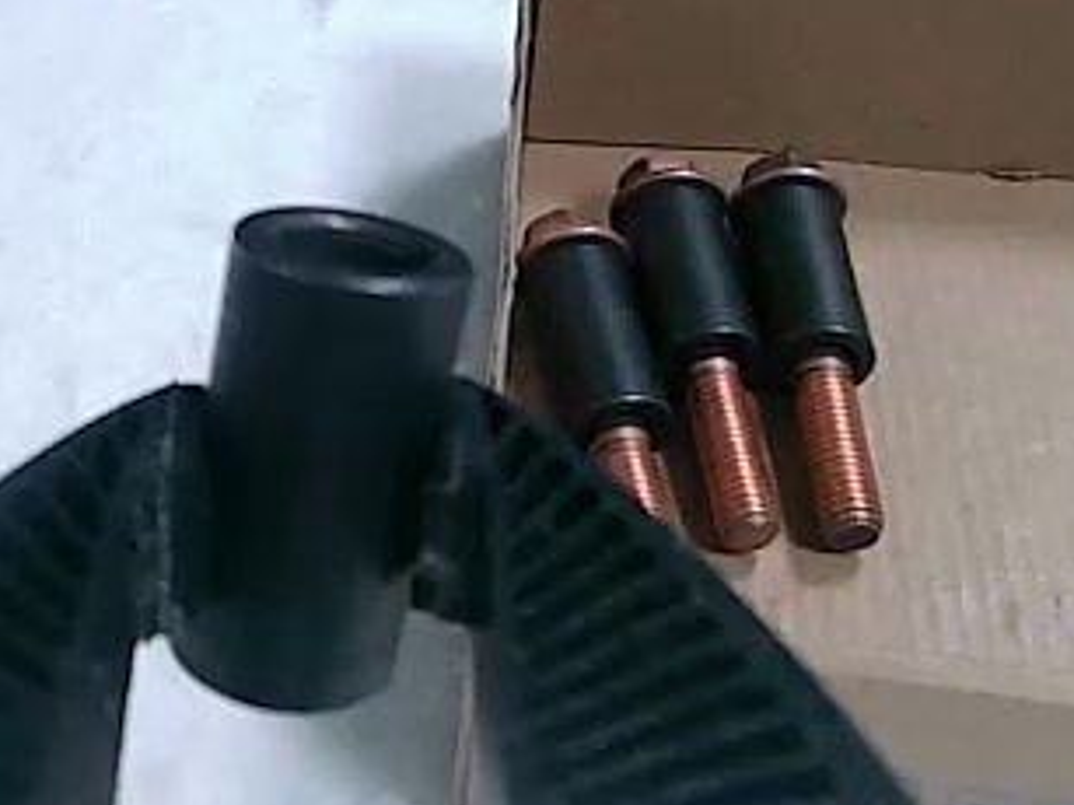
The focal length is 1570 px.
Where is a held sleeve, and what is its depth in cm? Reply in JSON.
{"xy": [341, 313], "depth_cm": 12.4}
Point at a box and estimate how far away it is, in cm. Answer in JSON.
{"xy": [960, 33], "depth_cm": 27.8}
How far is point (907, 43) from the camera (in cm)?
28.1
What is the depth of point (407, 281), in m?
0.125
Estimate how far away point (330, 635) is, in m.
0.133
